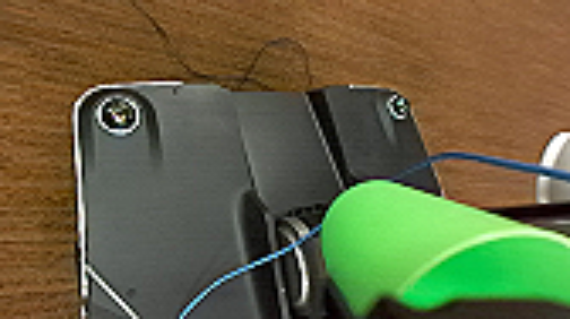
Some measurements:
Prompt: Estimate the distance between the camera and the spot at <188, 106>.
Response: 46.6 centimeters.

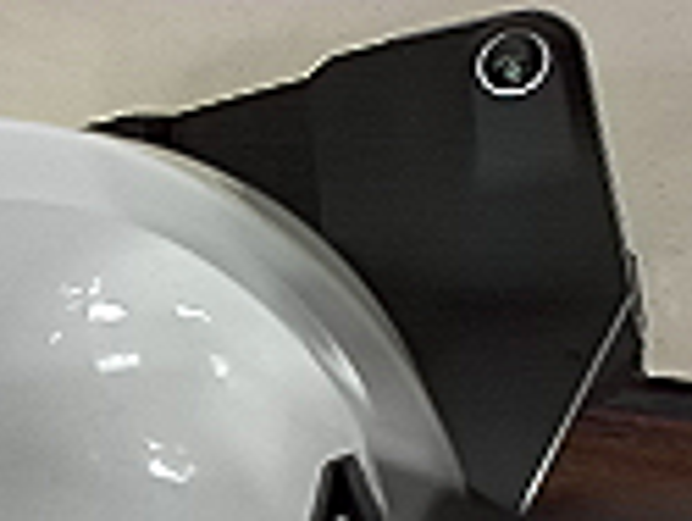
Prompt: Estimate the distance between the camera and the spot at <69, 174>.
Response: 12.0 centimeters.

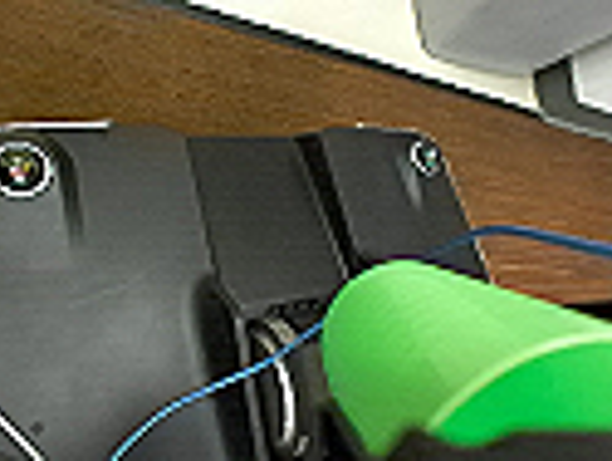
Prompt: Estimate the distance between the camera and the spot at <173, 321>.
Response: 42.0 centimeters.

